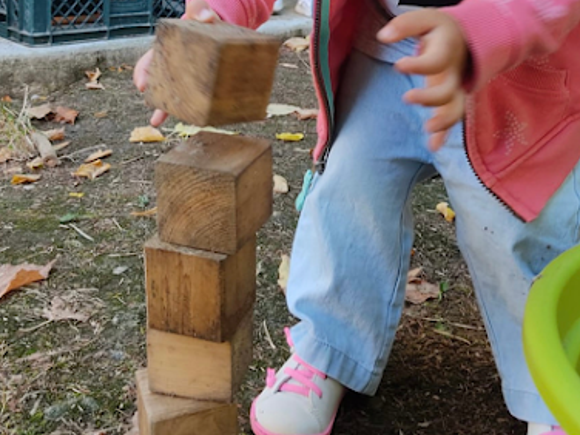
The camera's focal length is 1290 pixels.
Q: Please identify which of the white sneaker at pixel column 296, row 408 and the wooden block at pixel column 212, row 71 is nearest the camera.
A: The wooden block
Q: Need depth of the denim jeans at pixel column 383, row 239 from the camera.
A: 144.9cm
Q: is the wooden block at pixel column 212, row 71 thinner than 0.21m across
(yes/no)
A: Yes
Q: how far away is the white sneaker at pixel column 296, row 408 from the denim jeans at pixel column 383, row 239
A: 20.9cm
